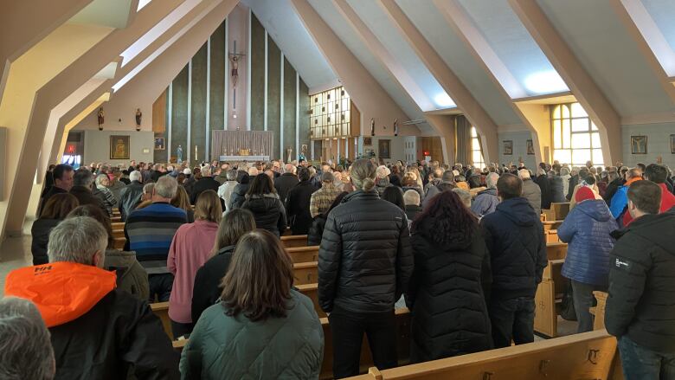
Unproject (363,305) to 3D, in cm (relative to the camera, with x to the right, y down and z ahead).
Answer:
(15, 67, 298)

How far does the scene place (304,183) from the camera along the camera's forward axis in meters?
6.59

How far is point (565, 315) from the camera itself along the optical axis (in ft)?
16.4

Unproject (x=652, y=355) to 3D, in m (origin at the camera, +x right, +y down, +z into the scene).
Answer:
(1.58, 0.83, 2.59)

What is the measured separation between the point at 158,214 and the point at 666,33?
12.0 metres

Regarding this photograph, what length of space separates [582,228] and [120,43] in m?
7.99

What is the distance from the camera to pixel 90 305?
1.70 m

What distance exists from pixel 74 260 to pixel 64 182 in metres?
4.58

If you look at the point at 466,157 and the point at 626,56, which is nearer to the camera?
the point at 626,56

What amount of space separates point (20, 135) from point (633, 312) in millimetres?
8137

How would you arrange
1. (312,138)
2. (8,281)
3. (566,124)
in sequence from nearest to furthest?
(8,281) < (566,124) < (312,138)

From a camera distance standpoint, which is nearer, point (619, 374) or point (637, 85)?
point (619, 374)

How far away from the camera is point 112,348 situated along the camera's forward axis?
5.66 feet

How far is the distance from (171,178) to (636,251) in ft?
10.5

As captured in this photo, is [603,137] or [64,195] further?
[603,137]

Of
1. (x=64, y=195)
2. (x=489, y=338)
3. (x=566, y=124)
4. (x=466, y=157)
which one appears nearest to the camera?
(x=489, y=338)

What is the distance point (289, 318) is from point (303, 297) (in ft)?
0.47

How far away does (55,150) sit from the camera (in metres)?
15.2

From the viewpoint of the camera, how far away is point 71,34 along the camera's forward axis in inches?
300

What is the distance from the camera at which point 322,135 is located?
26578 millimetres

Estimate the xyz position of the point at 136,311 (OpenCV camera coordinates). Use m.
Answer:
(-0.69, 0.42, 1.77)

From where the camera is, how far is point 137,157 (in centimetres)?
2177

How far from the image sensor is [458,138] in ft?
69.8
